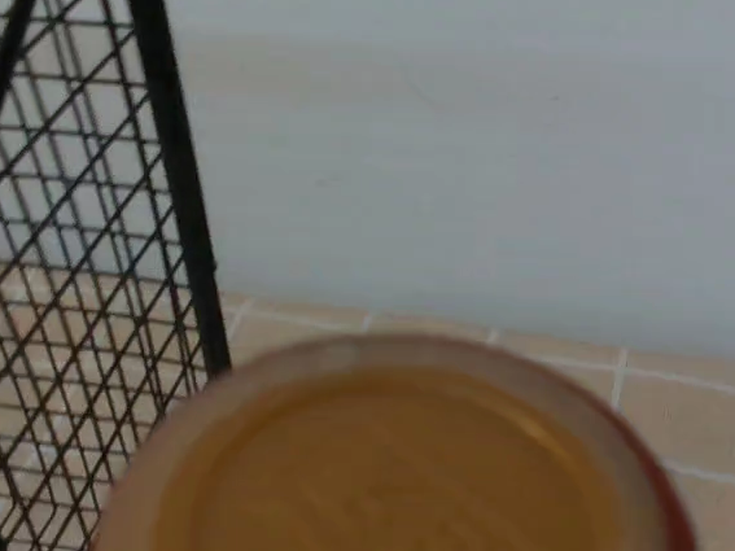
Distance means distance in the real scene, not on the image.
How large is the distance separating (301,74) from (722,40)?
158 millimetres

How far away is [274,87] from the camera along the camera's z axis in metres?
0.474

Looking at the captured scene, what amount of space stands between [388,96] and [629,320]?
0.142 metres

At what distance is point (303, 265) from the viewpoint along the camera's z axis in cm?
53.2

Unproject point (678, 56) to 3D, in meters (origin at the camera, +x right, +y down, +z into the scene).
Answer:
(0.109, -0.076, 0.421)

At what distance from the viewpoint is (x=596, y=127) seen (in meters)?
0.449

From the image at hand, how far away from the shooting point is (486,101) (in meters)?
0.454

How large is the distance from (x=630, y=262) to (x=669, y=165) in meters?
0.050

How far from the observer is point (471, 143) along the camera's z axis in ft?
1.539

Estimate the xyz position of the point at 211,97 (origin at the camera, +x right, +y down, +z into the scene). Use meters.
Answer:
(-0.064, -0.073, 0.485)

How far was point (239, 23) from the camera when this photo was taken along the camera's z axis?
0.460 meters

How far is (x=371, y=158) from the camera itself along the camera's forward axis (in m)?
0.487

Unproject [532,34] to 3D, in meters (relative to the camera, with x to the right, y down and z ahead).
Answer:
(0.059, -0.087, 0.431)

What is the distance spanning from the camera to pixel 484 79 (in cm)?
44.9

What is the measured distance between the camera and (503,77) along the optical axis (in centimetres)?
44.6
